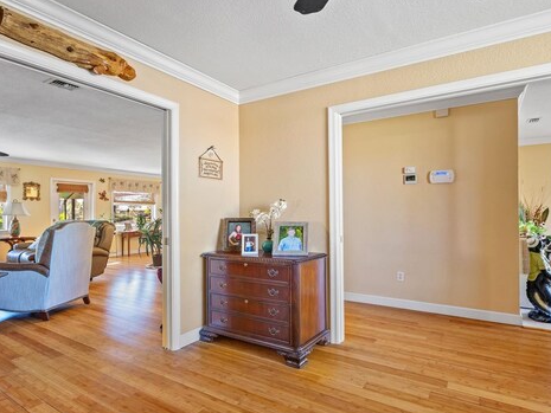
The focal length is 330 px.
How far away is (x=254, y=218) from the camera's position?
3280 mm

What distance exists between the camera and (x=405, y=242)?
398 centimetres

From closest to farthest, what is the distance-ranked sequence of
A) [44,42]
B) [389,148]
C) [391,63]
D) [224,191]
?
[44,42]
[391,63]
[224,191]
[389,148]

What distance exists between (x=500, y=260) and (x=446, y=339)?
3.68 ft

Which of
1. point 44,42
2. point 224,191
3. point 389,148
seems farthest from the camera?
point 389,148

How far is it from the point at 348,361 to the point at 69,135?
5.23m

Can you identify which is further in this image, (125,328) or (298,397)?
(125,328)

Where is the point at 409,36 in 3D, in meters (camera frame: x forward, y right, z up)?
(2.45, 1.00, 1.26)

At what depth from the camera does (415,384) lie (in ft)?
7.25

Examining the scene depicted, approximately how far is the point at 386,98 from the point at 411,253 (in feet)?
6.59

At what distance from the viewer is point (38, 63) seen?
2032 mm

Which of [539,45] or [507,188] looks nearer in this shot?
[539,45]

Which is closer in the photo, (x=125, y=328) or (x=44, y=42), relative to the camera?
(x=44, y=42)

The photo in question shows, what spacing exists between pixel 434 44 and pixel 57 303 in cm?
470

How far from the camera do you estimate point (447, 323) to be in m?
3.40

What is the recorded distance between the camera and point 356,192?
4.34 meters

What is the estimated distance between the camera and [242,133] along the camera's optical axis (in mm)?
3577

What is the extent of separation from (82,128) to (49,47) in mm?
3141

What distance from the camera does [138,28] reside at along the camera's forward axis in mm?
2343

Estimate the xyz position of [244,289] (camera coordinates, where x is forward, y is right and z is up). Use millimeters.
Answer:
(2811, -260, -711)

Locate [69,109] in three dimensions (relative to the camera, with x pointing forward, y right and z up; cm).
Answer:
(401, -248, 117)

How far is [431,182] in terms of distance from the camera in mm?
3819

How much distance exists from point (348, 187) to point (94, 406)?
3.48 m
